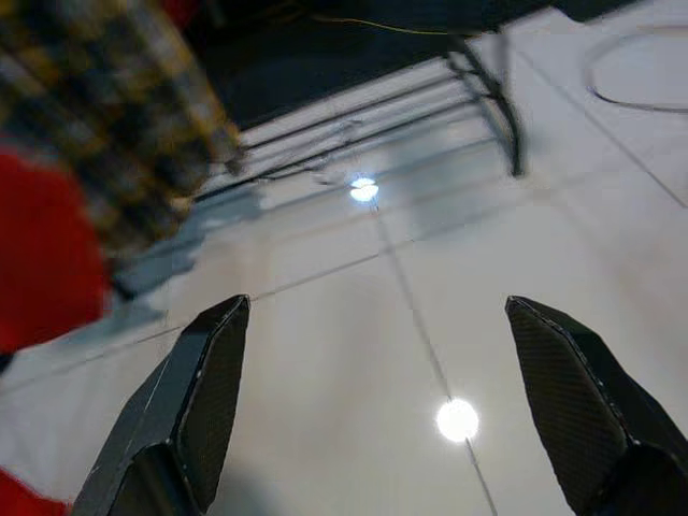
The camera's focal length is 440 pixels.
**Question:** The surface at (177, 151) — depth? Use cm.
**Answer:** 98.8

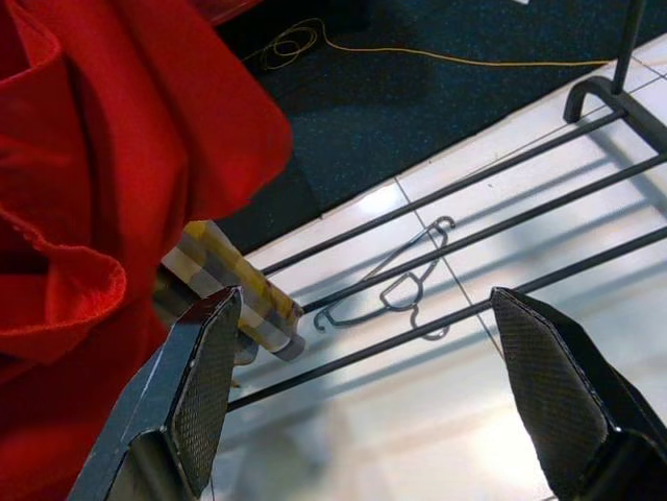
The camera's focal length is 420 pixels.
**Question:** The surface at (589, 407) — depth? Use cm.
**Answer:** 7.0

